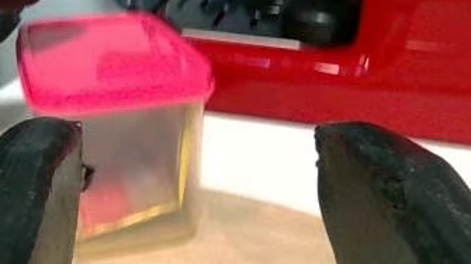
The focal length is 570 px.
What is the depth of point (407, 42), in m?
0.289
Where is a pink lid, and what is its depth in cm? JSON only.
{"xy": [106, 62], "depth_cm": 21.1}
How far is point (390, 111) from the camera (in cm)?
30.1
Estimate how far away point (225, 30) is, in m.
0.353
